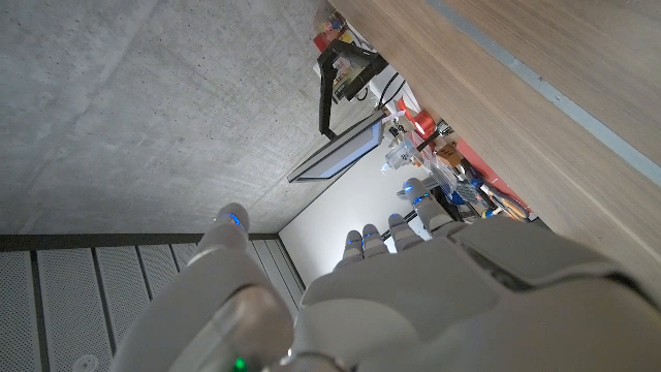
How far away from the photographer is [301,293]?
2382 millimetres

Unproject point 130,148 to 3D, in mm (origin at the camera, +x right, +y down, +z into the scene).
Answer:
(-896, -202, 1020)

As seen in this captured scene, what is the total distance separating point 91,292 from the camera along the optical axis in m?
1.11

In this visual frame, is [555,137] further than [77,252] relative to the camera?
No

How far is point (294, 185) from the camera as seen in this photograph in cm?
211.6

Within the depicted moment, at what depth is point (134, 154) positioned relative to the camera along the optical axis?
3.451ft

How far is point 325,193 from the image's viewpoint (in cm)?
257.4

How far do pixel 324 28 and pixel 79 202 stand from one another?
4.434 ft

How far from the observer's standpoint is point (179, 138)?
111.9 centimetres

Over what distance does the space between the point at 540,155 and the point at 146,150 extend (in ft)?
4.55

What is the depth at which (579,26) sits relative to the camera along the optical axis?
0.586 feet

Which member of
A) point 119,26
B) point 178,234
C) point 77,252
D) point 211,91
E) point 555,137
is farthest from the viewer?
point 178,234

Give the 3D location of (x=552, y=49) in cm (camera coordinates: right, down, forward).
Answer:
(20.1, -12.4, 20.8)

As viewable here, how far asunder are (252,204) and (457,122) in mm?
1755

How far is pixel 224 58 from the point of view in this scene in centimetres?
96.4

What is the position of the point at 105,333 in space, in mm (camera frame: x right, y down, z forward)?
(-1045, 577, 1060)

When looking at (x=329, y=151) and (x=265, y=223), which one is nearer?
(x=329, y=151)

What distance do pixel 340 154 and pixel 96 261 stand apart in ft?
4.55

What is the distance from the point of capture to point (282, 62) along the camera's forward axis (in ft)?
3.70

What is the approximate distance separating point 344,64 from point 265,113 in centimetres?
53.9

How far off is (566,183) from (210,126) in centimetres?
130.9

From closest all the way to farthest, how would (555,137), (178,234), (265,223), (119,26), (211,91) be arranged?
(555,137)
(119,26)
(211,91)
(178,234)
(265,223)

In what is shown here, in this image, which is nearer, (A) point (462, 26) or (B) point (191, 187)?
(A) point (462, 26)
